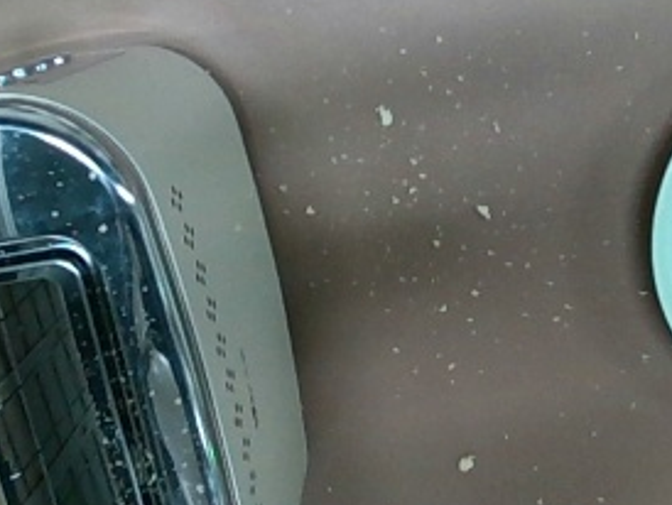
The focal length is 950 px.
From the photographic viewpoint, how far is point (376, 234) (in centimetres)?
46.4

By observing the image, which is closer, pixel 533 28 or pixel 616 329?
pixel 533 28

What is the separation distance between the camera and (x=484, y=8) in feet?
1.41

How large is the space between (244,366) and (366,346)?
0.14 metres

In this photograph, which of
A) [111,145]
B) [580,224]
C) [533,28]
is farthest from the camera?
[580,224]

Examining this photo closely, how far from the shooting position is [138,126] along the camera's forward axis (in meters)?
0.31

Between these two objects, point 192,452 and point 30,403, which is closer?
point 192,452

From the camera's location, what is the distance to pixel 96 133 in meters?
0.28

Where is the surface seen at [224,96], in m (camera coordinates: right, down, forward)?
(-0.051, -0.071, 0.427)

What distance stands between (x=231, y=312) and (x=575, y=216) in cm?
19.1

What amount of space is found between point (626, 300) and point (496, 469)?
0.11 meters

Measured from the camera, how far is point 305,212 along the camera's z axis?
0.46 meters

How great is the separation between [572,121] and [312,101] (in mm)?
122

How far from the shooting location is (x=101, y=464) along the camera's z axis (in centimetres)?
34.4

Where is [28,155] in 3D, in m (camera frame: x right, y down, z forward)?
(-0.088, -0.028, 0.270)

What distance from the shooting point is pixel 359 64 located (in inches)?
17.31

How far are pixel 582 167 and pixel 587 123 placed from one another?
0.070 ft

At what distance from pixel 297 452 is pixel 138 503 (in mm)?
150

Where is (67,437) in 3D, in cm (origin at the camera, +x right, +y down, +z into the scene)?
(-9.5, 6.5, 34.0)

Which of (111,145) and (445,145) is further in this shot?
(445,145)

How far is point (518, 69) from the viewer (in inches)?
17.18

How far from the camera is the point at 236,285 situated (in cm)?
36.6

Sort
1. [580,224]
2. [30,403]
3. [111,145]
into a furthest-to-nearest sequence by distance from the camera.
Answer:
[580,224], [30,403], [111,145]
